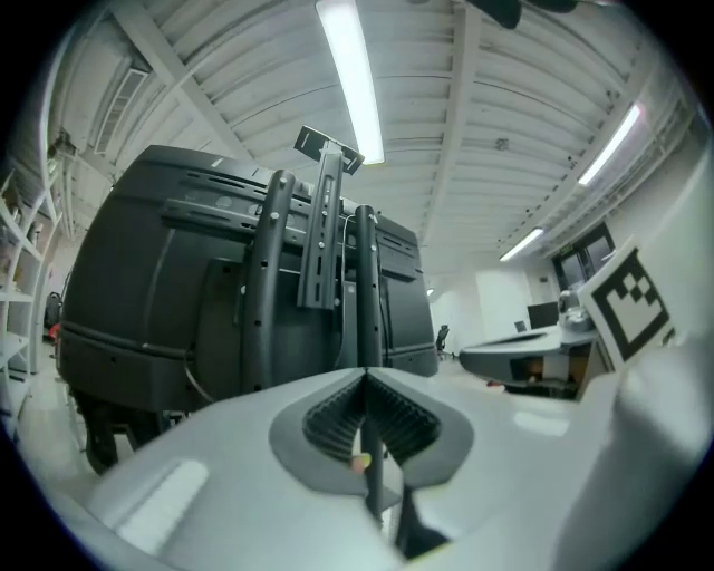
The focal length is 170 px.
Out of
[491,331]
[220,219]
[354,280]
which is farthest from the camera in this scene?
[491,331]

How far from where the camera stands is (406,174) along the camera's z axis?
1.68m

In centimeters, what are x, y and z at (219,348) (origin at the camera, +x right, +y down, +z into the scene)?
(-24.9, 11.2, 23.6)

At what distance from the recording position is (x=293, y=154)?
4.487 feet

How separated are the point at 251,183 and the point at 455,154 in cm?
175.2

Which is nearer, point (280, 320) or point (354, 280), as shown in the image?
point (280, 320)

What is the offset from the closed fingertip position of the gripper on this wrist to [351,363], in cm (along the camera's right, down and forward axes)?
(-2.7, 12.8, 26.1)

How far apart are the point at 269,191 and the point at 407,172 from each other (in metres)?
1.91

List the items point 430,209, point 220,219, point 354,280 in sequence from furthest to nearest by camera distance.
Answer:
1. point 430,209
2. point 354,280
3. point 220,219

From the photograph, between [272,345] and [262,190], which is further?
[262,190]

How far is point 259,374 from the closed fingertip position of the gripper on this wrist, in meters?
0.18

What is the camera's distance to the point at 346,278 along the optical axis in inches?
16.72

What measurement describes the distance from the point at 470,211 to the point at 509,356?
111.02 inches

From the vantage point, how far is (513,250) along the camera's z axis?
2.38m

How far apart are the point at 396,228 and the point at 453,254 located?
11.102 feet

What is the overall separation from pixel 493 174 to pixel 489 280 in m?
2.35

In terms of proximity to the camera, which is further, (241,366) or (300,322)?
(300,322)

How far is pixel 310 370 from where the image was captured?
1.030 ft

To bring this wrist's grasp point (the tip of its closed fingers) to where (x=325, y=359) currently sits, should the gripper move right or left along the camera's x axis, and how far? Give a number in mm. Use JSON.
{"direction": "left", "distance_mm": 83}

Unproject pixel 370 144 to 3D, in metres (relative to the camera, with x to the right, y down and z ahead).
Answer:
(0.081, -1.059, 1.042)

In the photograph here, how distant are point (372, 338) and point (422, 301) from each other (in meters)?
0.41

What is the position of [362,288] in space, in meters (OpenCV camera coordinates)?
(0.004, 0.006, 0.351)

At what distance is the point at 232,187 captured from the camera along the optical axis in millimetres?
268

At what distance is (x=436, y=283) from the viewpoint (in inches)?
179.74

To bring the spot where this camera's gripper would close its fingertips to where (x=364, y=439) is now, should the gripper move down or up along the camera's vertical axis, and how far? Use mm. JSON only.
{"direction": "down", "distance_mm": 253}

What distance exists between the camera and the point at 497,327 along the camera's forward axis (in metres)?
2.81

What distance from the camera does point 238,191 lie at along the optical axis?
10.76 inches
